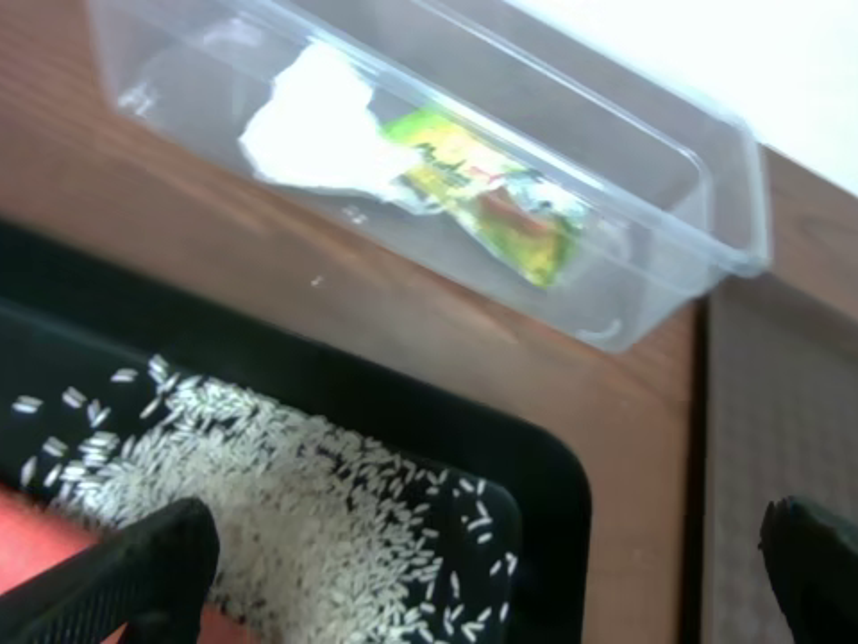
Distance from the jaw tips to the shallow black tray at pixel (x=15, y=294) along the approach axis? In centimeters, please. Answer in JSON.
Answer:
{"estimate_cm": 11.9}
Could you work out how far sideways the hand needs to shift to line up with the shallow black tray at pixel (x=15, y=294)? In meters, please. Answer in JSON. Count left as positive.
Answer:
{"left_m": 0.171}
